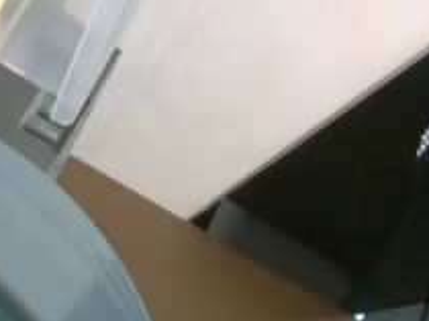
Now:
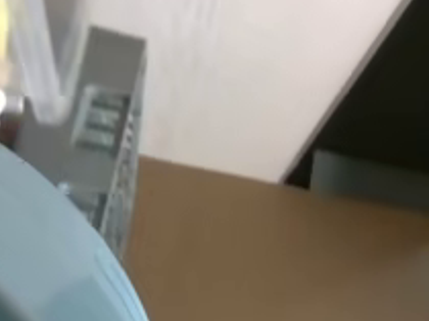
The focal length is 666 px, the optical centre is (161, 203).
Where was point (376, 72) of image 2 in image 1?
[311, 151]
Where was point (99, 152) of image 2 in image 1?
[43, 142]
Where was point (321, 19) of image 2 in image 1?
[281, 88]
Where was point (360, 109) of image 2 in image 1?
[285, 179]
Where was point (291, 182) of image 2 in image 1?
[195, 223]
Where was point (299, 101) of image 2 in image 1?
[233, 153]
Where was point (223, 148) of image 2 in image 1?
[147, 171]
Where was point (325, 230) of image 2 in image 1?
[215, 278]
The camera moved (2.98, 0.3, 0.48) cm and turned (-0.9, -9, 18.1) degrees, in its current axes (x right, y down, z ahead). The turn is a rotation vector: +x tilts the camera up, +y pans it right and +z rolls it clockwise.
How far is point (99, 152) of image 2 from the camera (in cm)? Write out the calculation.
In image 1: (43, 142)
Lens distortion: small
With the camera's turn undone = (43, 142) rotated by (0.9, 9, -18.1) degrees = (133, 156)
Parallax in x = 133 - 99 = 34 px
Pixels from centre = 133 - 161 = -28 px
Depth = (focal length · move right - pixels from centre · move ahead) / parallax = (666 · 2.98 - (-28) · 0.48) / 34 = (1984.68 - (-13.44)) / 34 = 1998.12 / 34 = 58.8 cm
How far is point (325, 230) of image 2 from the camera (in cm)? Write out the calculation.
In image 1: (215, 278)
Lens distortion: small
With the camera's turn undone = (215, 278) rotated by (0.9, 9, -18.1) degrees = (340, 232)
Parallax in x = 340 - 325 = 15 px
Pixels from centre = 340 - 161 = 179 px
Depth = (focal length · move right - pixels from centre · move ahead) / parallax = (666 · 2.98 - 179 · 0.48) / 15 = (1984.68 - 85.92) / 15 = 1898.76 / 15 = 126.6 cm
